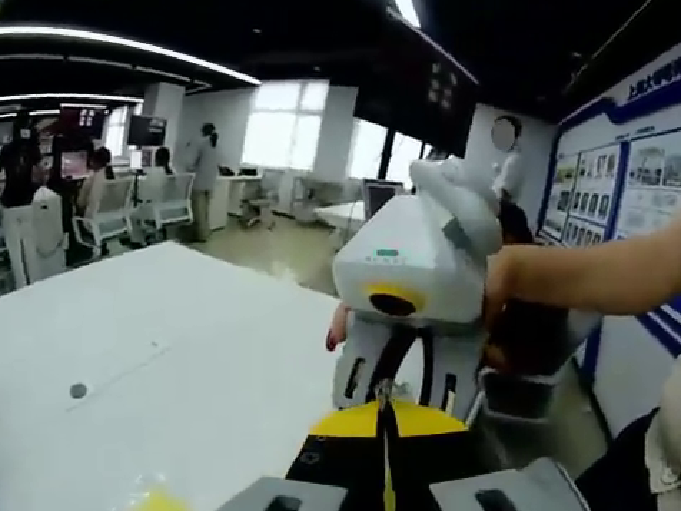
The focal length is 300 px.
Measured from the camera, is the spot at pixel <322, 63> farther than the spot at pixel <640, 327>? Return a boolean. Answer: True
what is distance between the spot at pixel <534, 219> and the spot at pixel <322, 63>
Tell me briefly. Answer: Roughly 411 cm in a straight line.
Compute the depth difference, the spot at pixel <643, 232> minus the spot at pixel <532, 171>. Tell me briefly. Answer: Approximately -249 cm.
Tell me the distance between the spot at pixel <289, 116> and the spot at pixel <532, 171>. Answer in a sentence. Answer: My estimate is 427 cm.
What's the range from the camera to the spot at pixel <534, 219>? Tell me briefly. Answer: Around 379 cm.
